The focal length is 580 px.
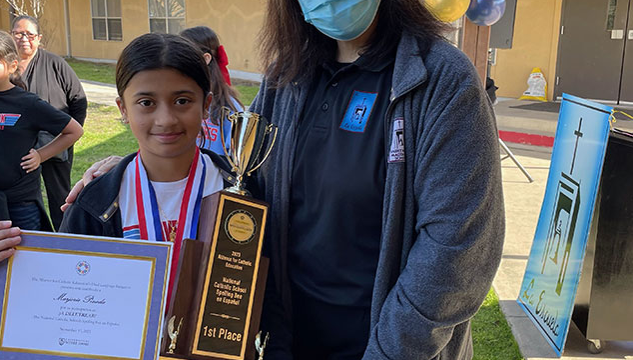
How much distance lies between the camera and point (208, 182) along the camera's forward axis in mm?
1672

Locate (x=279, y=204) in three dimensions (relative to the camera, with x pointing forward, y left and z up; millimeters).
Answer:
(1571, 102, -66)

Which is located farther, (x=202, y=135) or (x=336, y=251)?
(x=202, y=135)

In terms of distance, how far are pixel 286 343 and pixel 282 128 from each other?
0.59 meters

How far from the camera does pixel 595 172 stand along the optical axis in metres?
2.91

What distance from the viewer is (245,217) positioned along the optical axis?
4.66 ft

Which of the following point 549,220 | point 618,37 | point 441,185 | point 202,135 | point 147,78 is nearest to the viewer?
point 441,185

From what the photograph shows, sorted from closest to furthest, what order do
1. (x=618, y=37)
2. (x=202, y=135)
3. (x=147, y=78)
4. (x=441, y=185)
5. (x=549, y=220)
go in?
1. (x=441, y=185)
2. (x=147, y=78)
3. (x=202, y=135)
4. (x=549, y=220)
5. (x=618, y=37)

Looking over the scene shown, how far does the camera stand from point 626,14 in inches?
413

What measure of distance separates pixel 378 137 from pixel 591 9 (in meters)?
11.0

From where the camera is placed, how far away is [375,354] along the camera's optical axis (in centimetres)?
135

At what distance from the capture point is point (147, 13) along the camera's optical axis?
18.5m

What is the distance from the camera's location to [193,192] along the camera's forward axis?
167 centimetres

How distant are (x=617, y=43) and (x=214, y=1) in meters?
10.8

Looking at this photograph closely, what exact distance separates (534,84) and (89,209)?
1101cm

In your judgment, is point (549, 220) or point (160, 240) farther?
point (549, 220)

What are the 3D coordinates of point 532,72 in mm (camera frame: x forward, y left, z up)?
(11313, -4244, 2110)

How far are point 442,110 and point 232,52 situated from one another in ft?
51.5

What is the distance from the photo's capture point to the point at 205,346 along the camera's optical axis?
1.39m

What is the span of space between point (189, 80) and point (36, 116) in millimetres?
2322

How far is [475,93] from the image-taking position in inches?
51.9

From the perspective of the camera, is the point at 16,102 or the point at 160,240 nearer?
the point at 160,240

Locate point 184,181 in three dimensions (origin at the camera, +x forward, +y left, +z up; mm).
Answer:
(1687, 386, -4)
